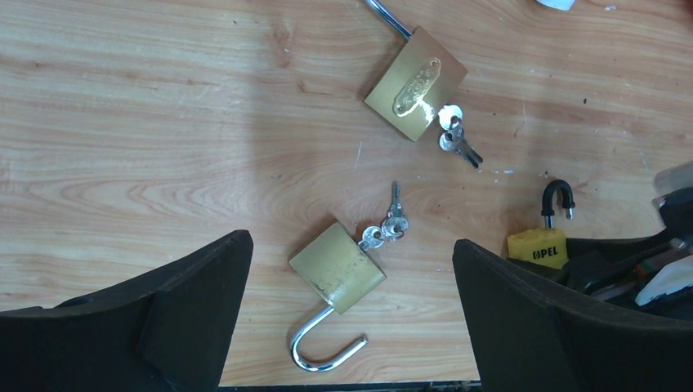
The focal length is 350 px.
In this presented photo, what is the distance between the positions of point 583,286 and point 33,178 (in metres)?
0.374

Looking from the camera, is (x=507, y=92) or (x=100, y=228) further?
(x=507, y=92)

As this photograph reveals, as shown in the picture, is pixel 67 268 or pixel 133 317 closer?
pixel 133 317

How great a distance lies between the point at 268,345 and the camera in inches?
11.92

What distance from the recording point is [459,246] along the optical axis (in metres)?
0.143

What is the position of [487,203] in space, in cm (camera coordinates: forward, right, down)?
(30.6, 11.7, 0.4)

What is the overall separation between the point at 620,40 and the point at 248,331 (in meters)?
0.395

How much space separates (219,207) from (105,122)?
0.310 ft

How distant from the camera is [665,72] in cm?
30.5

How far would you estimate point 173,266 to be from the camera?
101mm

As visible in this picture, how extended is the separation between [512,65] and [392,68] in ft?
0.346

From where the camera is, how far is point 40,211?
24.6 centimetres

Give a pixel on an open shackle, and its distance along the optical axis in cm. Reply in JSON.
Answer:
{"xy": [319, 367], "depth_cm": 31.0}

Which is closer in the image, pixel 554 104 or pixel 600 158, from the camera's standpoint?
pixel 554 104

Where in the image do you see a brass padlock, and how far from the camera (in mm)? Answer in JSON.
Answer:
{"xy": [337, 267], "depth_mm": 277}

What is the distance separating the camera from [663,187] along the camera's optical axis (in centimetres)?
16.8

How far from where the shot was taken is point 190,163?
256 millimetres

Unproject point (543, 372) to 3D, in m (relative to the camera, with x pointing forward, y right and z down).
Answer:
(0.078, 0.043, 0.039)

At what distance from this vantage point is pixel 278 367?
309 millimetres
